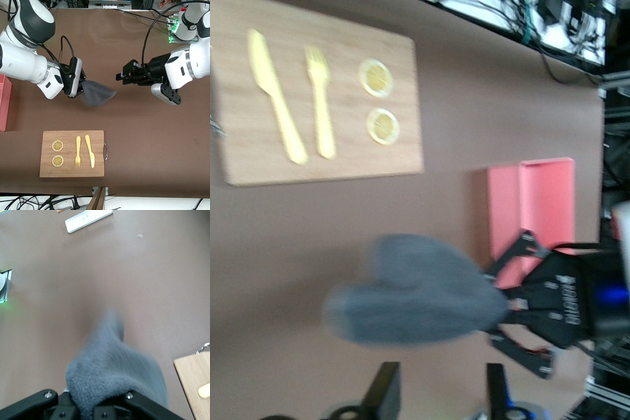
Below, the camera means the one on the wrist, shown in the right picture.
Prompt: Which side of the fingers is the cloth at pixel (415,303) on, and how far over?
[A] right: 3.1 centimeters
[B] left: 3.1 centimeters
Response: B

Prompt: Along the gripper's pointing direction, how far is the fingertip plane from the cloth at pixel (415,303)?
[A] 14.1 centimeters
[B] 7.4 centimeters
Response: A

